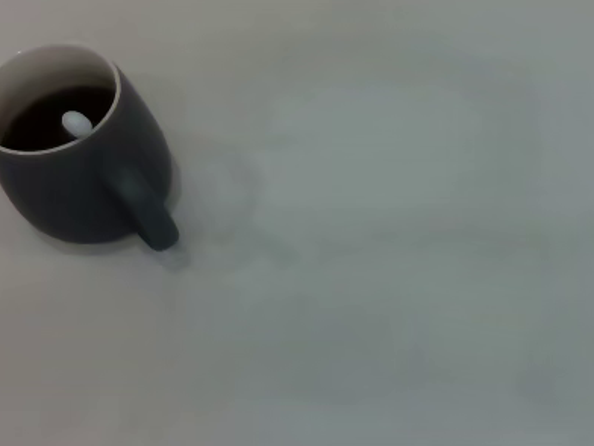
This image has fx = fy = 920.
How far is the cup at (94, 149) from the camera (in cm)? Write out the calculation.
Real span: about 9.2 cm
Edges: (12, 202), (151, 114)
Span in pixels = sqrt((151 - 12)^2 + (202 - 114)^2) = 165 px
Depth = focal length * real span / span in pixels = 920 * 9.2 / 165 = 51.3 cm
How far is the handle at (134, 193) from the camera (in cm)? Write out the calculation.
Real span: about 5.5 cm
Edges: (115, 164), (171, 246)
Span in pixels = sqrt((171 - 115)^2 + (246 - 164)^2) = 99 px
Depth = focal length * real span / span in pixels = 920 * 5.5 / 99 = 51.1 cm
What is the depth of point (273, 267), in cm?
54.1
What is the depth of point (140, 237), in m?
0.552
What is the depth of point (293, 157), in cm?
57.9
